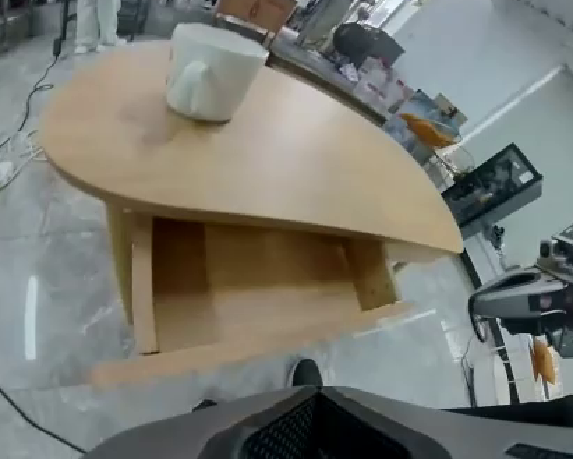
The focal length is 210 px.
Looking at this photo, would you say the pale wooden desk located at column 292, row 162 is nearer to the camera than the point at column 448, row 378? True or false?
True.

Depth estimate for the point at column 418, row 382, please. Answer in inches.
Approx. 27.6 inches.

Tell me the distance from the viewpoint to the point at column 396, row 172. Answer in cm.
Approx. 51.1 centimetres.

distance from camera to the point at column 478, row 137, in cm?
Approx. 202.3 centimetres.

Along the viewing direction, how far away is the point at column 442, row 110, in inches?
Approx. 74.0 inches.

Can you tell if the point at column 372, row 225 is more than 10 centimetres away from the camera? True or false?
True.

